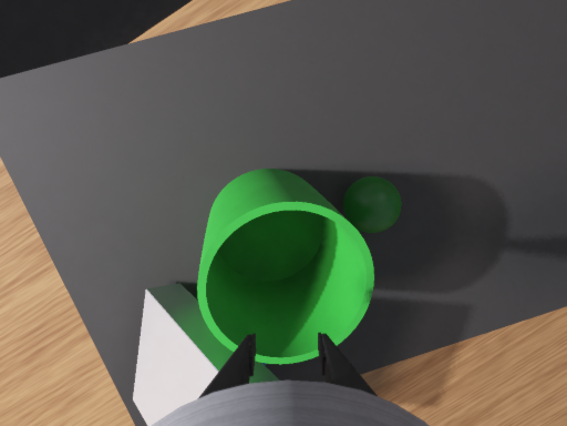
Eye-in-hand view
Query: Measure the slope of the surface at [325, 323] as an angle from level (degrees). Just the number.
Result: 90
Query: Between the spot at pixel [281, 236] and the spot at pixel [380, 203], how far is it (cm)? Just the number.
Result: 7.8
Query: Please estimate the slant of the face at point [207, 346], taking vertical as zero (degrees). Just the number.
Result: 0
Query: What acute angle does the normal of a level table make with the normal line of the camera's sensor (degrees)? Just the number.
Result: 19
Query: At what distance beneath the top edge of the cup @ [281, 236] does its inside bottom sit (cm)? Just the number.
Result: 9.2
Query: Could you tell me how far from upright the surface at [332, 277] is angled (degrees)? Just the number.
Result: 1
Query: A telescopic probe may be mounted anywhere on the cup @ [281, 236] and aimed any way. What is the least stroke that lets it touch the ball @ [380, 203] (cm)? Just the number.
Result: 1.0
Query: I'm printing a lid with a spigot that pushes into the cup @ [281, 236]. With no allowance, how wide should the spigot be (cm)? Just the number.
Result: 8.6
